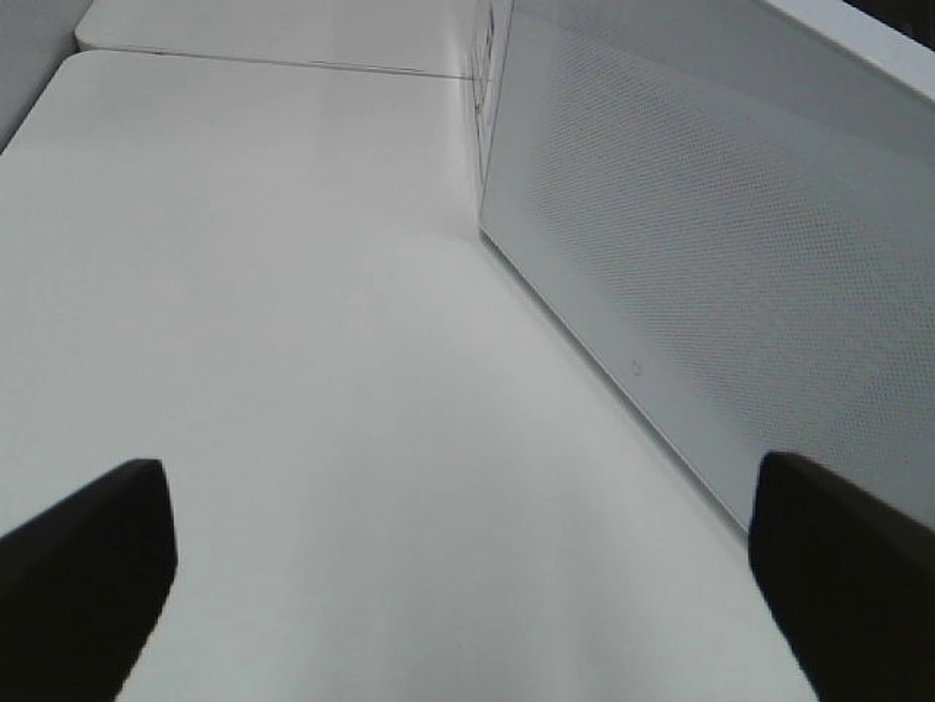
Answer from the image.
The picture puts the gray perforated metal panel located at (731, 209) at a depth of 0.32 meters.
